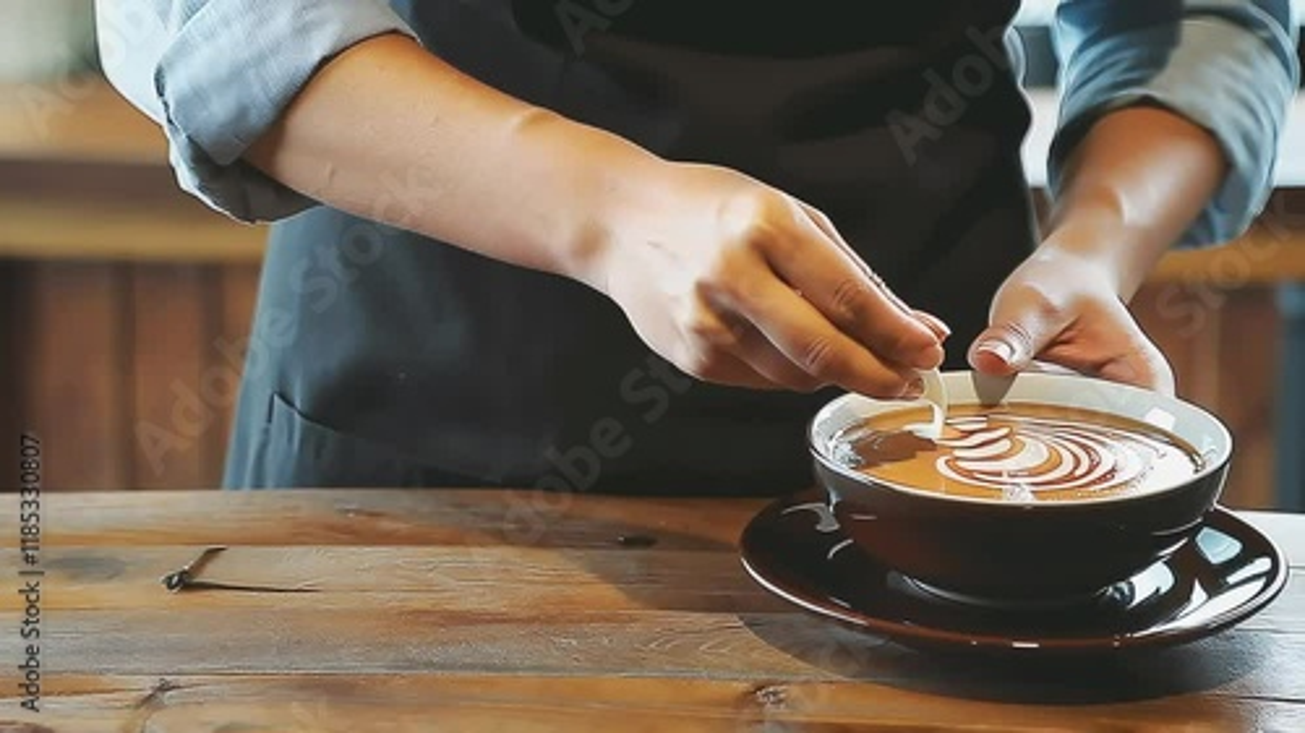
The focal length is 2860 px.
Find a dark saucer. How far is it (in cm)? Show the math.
Location: (964, 627)
Edges: (745, 564), (1267, 601)
Span in pixels = √((1267 - 745)² + (601 - 564)²) = 523 px
True span ≈ 17.9 cm
Depth = focal length × true span / span in pixels = 2860 × 17.9 / 523 = 97.9 cm
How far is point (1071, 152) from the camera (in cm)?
124.5
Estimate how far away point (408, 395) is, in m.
1.167
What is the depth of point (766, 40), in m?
1.148
